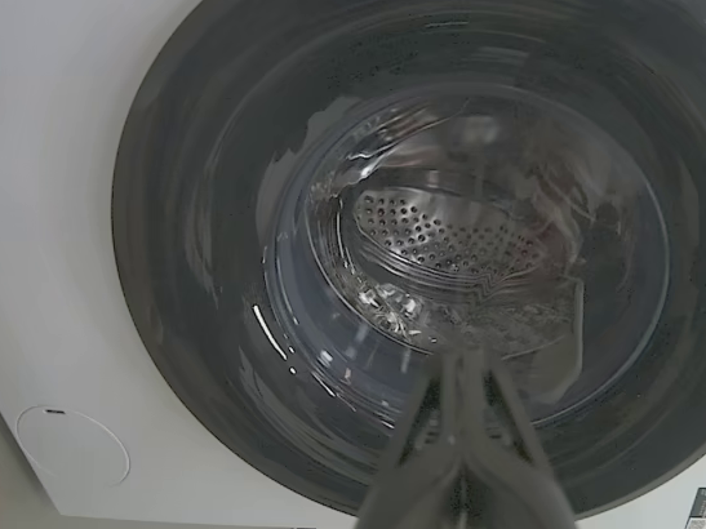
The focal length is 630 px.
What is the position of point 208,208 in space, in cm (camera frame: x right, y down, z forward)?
(-10.8, -4.2, 52.3)

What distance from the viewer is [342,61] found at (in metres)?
0.461

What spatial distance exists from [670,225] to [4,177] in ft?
1.771

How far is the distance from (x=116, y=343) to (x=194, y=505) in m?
0.230

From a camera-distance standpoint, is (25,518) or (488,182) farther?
(25,518)

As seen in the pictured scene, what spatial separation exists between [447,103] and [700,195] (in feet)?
0.669

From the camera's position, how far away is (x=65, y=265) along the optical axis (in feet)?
2.003

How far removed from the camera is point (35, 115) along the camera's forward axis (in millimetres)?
545

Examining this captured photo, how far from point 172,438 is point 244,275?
0.814 ft

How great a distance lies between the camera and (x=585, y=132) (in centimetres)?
47.8

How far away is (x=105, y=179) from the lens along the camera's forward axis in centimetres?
55.9

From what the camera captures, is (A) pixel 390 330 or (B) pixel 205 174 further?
(A) pixel 390 330

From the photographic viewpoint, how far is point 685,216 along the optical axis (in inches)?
18.28

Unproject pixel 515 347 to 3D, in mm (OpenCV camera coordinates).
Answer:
(156, 80, 595)

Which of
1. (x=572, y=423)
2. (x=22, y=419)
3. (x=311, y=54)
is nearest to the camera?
(x=311, y=54)

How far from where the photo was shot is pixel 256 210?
20.86 inches

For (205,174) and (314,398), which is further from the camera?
(314,398)

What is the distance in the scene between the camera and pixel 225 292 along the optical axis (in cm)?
55.8

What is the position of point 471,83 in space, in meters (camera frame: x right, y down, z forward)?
(0.087, -0.132, 0.468)

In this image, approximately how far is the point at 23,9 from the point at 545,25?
1.198 ft

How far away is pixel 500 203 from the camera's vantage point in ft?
1.760

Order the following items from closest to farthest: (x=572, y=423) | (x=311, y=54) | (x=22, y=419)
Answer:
(x=311, y=54)
(x=572, y=423)
(x=22, y=419)

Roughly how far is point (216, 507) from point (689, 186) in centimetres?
60.8
